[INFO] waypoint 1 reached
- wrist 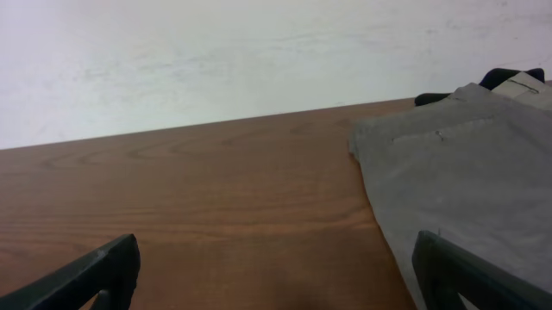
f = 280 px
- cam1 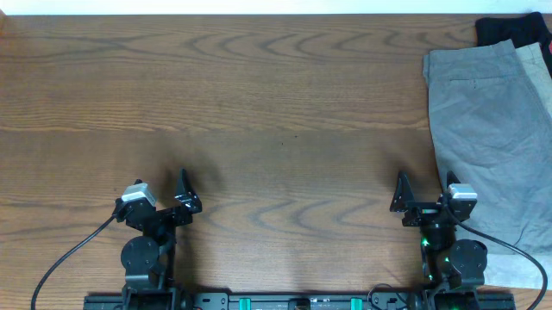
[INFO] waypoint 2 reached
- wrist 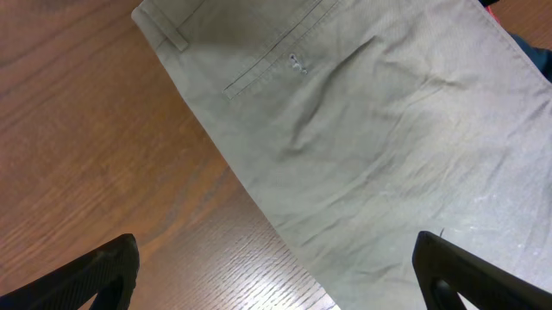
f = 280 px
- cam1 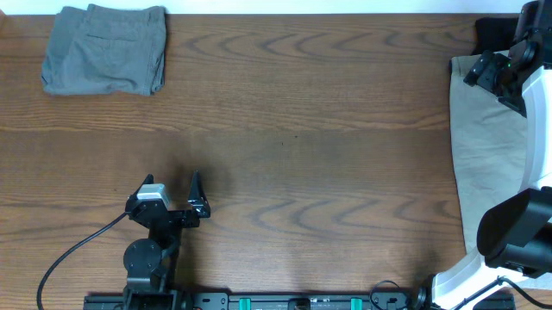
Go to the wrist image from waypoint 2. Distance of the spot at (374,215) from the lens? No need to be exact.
I'd estimate 27 centimetres.
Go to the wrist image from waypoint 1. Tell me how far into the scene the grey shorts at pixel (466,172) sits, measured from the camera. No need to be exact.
31 centimetres, roughly.
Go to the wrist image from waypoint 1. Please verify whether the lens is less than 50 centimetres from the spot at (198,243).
Yes.
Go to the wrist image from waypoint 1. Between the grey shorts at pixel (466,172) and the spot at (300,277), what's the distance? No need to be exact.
22 centimetres or so.
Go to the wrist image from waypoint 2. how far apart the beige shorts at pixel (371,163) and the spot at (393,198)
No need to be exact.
Approximately 4 centimetres.
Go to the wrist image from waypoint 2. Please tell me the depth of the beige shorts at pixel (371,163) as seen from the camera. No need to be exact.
It's about 26 centimetres away.
